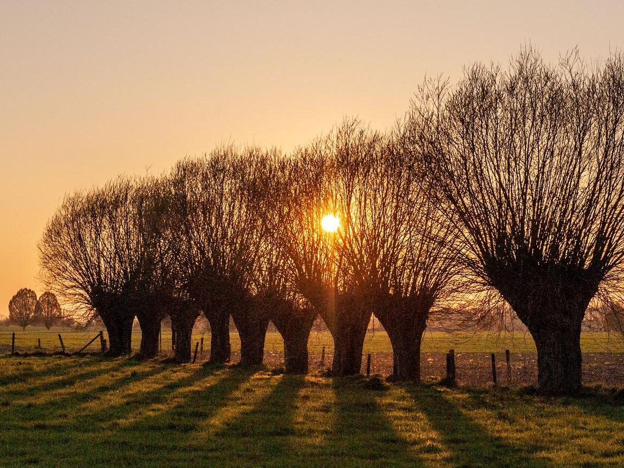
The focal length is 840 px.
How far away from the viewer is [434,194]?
2909 cm

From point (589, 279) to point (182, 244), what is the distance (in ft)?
87.6

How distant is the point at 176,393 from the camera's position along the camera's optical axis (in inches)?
1098

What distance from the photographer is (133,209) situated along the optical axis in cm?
5742

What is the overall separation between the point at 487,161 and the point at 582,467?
47.3 feet

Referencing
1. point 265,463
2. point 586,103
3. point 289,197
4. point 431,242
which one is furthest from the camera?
point 289,197

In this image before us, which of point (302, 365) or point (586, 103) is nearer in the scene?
point (586, 103)

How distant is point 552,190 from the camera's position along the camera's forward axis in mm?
26830

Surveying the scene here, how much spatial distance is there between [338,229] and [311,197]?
2324 millimetres

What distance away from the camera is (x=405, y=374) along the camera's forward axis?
34.0 meters

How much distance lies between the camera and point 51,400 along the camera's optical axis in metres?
25.5

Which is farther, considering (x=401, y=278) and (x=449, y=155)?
(x=401, y=278)

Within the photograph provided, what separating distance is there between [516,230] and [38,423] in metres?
15.7

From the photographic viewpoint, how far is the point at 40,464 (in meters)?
15.1

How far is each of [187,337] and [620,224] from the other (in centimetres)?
3202

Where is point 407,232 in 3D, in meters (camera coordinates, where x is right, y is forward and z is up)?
(3.92, 34.52, 0.04)

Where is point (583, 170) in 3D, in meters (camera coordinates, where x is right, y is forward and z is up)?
(8.55, 26.59, 2.00)

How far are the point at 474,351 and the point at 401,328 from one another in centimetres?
4527

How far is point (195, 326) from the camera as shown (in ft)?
202

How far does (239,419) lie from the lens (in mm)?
21225

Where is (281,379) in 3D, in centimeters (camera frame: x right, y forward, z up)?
(-126, 3414, -597)

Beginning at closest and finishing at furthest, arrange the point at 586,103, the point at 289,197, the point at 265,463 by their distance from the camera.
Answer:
the point at 265,463 < the point at 586,103 < the point at 289,197

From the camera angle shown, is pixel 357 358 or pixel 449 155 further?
pixel 357 358
